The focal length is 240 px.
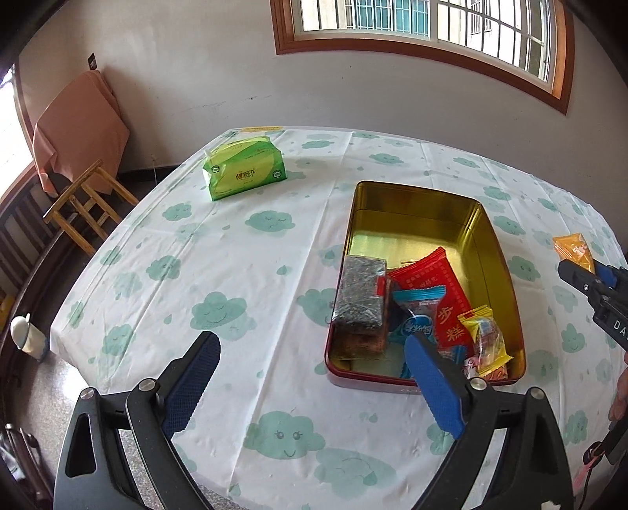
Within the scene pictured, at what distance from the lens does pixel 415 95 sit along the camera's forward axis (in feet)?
2.78

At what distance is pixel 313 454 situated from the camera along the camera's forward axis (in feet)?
0.50

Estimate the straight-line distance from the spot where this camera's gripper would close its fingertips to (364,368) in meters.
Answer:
0.08

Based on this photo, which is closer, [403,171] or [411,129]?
[403,171]

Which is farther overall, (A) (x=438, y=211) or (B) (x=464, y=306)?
(A) (x=438, y=211)

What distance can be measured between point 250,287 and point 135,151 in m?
2.29

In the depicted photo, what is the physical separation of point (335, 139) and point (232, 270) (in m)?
0.39

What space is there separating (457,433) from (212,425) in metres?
0.20

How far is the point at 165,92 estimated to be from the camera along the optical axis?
1.11 meters

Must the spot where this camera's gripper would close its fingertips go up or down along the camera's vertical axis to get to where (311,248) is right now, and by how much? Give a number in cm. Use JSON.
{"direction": "up", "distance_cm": 5.7}

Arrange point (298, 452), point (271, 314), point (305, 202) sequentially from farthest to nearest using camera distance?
point (305, 202) > point (271, 314) > point (298, 452)

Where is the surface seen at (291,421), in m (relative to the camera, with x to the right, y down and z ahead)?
(-0.018, 0.129, 0.173)

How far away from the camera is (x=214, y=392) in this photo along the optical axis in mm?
189

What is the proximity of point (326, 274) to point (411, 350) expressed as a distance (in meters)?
0.17

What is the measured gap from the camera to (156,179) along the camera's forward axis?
1.72m

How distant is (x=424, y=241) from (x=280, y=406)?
0.824ft

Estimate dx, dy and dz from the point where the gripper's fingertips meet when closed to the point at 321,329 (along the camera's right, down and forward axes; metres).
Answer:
(0.009, 0.025, 0.095)

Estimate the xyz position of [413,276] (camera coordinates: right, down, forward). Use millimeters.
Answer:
(90, 9, 202)

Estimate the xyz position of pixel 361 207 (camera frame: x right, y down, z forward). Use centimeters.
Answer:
(6.6, -8.0, 31.5)

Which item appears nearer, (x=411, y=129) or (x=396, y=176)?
(x=396, y=176)

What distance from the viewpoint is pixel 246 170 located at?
354 mm

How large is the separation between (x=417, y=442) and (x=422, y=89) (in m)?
1.25

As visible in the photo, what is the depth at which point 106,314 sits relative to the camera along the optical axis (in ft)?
0.80

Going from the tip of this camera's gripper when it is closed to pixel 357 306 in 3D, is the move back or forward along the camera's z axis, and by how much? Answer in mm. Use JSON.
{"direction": "forward", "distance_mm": 39}

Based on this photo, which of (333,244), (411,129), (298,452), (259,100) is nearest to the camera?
(298,452)

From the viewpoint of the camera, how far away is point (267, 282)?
0.865 ft

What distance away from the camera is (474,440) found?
4.1cm
